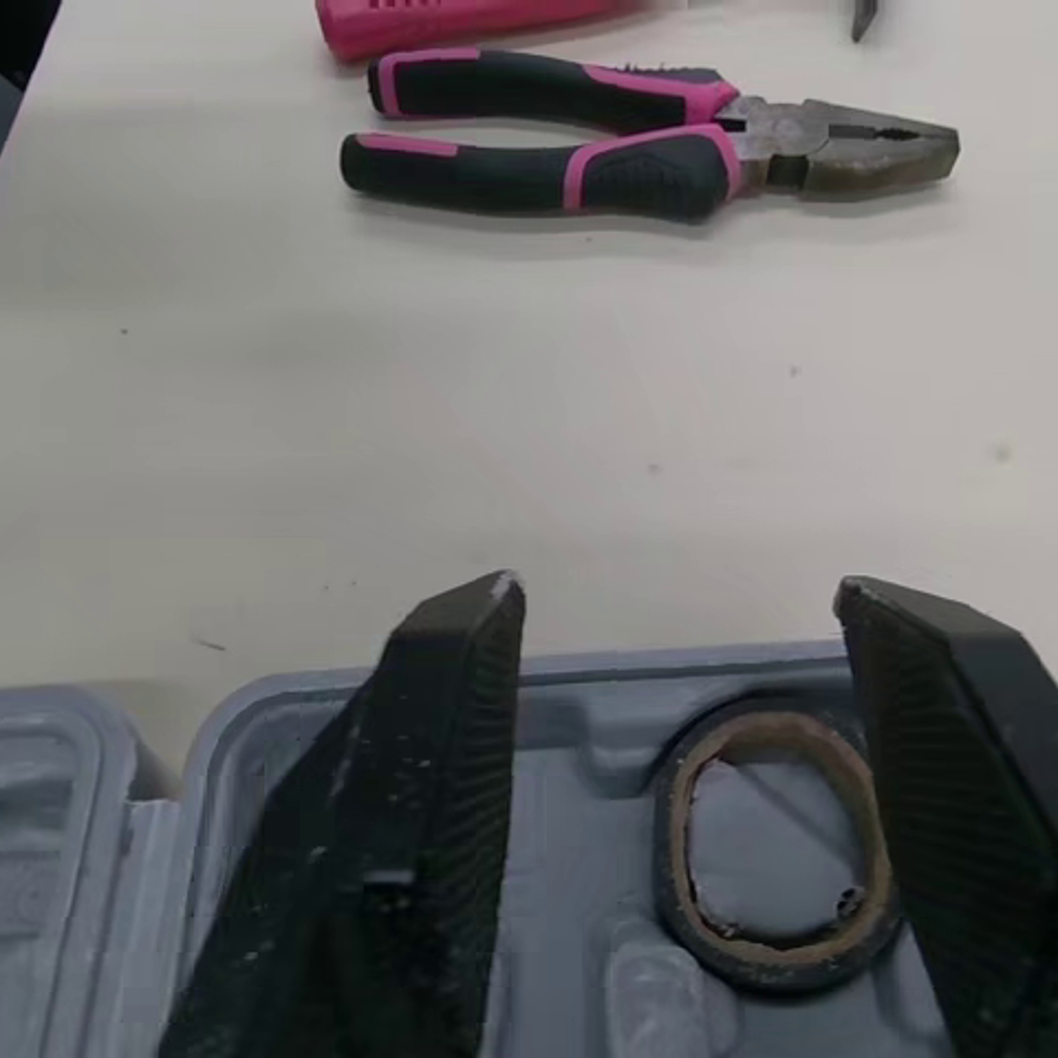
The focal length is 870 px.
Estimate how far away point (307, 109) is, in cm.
24.4
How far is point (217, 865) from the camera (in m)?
0.13
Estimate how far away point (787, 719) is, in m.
0.14
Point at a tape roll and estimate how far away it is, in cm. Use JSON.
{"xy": [752, 728], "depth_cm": 14.3}
